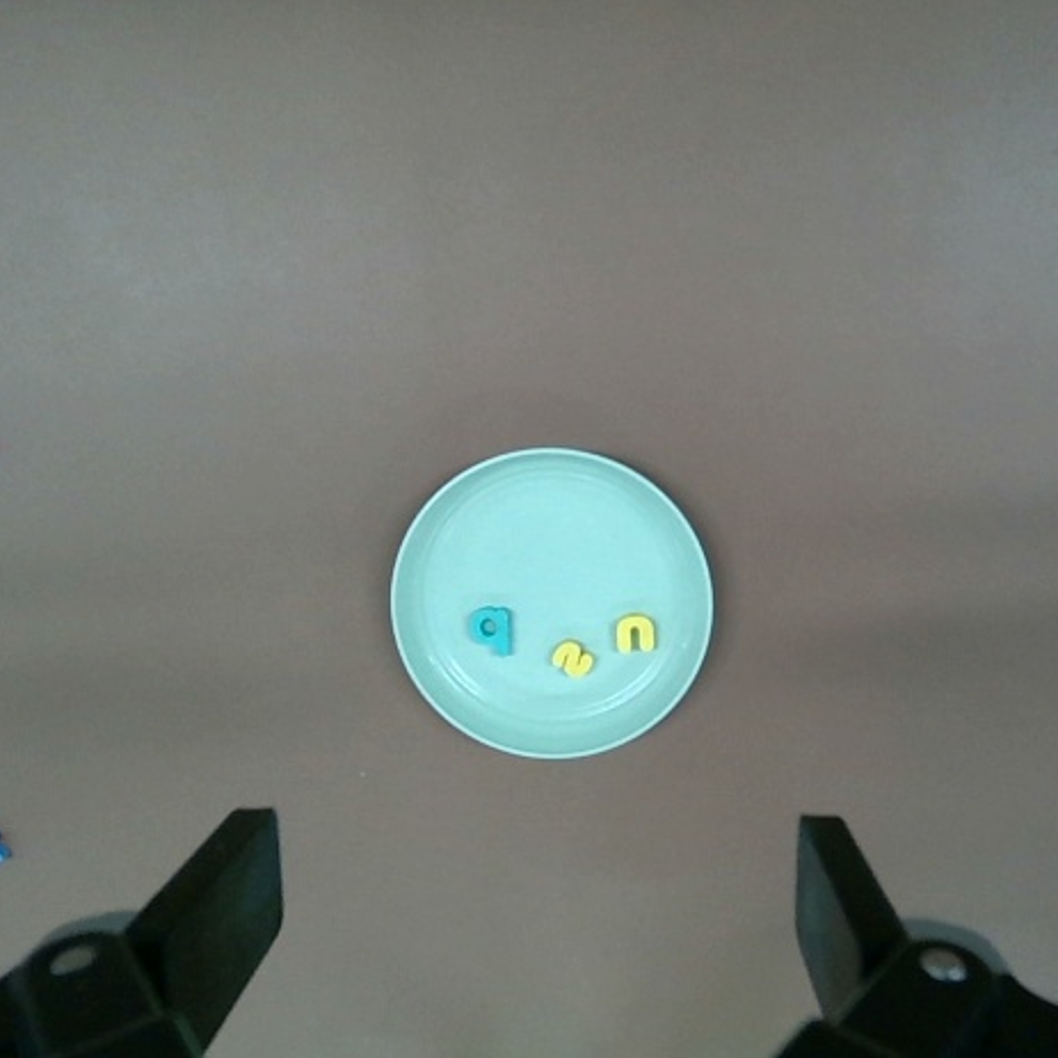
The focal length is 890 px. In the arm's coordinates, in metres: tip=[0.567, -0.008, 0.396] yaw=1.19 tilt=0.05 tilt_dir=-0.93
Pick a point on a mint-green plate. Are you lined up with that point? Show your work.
Mint-green plate: pixel (560, 538)
Where the gripper would land: (597, 508)
Offset right in the picture ≈ -0.023 m
Offset up in the picture ≈ -0.019 m
Picture right, in the arm's axes = (cos(yaw), sin(yaw)) = (cos(1.19), sin(1.19)) = (0.372, 0.928)
Picture up, in the arm's axes = (-sin(yaw), cos(yaw)) = (-0.928, 0.372)
Move = offset right × picture right + offset up × picture up = -0.023 × (0.372, 0.928) + (-0.019) × (-0.928, 0.372) = (0.009, -0.028) m
New position = tip + move = (0.567, -0.008) + (0.009, -0.028) = (0.576, -0.036) m
Length of the move = √(0.009² + (-0.028)²) = 0.029 m
Lined up (within 0.02 m)? 0.029 ≥ 0.02, so no
